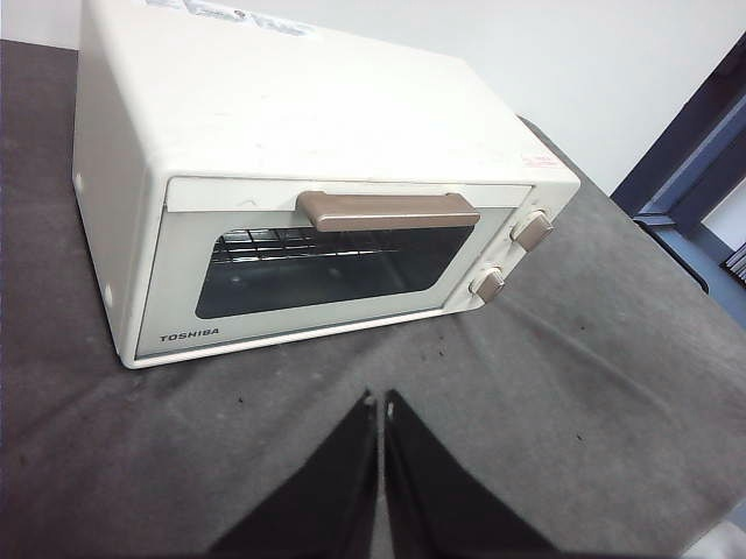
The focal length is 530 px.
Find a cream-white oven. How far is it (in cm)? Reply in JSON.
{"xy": [288, 181], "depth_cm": 30.2}
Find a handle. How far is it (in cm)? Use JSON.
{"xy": [332, 212], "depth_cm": 30.7}
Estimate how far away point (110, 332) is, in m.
0.411
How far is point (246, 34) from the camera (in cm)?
39.2
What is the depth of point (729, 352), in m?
0.804
